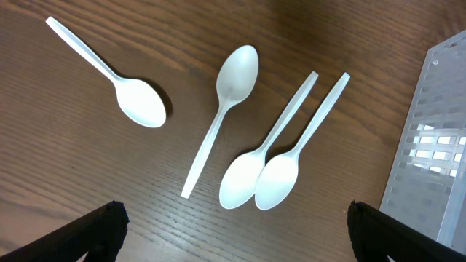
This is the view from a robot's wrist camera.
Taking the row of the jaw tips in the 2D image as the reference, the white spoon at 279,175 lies above it.
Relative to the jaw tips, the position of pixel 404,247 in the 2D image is lower.
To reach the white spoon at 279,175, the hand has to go right.
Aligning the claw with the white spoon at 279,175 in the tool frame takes 46 mm to the right and 73 mm down.
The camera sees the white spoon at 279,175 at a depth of 239 mm.
